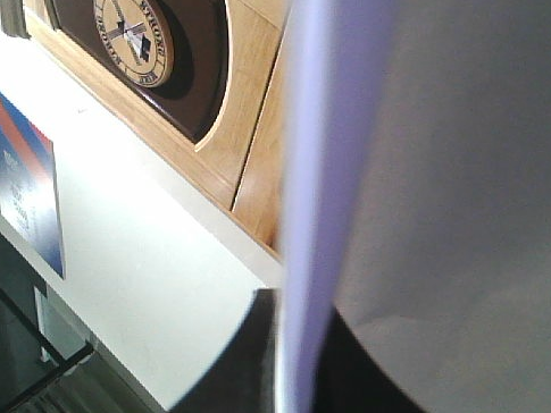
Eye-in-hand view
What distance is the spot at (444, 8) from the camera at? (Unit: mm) 306
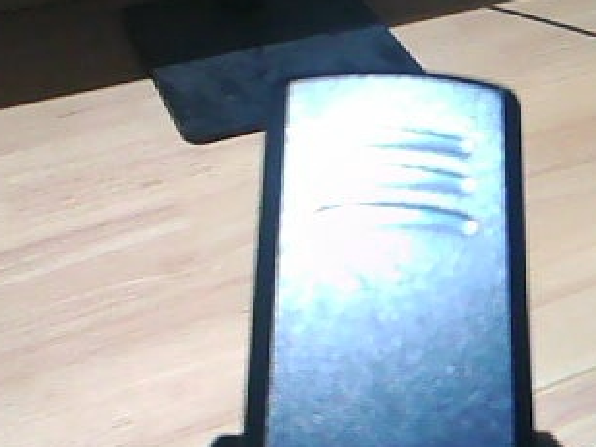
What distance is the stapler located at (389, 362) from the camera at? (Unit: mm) 99
